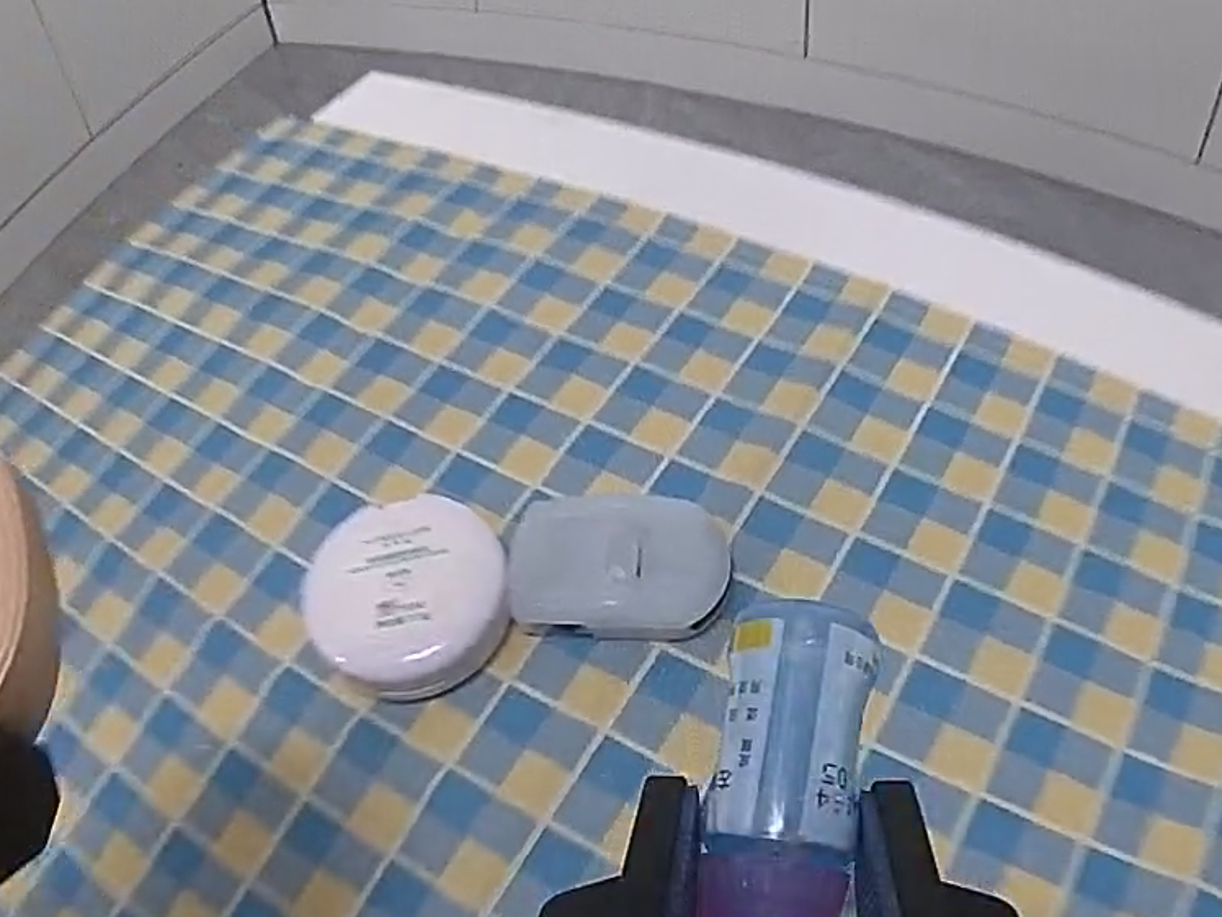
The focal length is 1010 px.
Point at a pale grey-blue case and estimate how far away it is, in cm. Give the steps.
Position in the image: (621, 564)
Edges: (508, 561), (732, 573)
Apparent span = √((732 − 508)² + (573 − 561)²) = 224 px
Physical span ≈ 5.8 cm
Distance from the camera = focal length × physical span ÷ apparent span = 1010 × 5.8 ÷ 224 = 26.2 cm
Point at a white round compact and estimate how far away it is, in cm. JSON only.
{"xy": [404, 594], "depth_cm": 24.5}
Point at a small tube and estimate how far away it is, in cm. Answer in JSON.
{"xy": [784, 814], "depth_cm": 11.1}
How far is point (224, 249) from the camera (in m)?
0.347
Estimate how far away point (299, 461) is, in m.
0.288
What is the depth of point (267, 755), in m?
0.237
